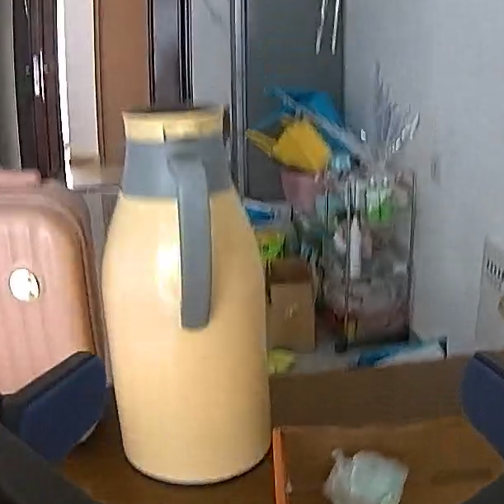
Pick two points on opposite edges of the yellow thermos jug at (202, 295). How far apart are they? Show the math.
Actual size ≈ 12.8 cm
Edge pixels: (104, 302), (264, 291)
Apparent size = √((264 - 104)² + (302 - 291)²) = 160 px
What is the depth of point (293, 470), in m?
0.467
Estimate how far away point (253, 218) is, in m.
2.991
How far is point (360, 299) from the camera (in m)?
2.241
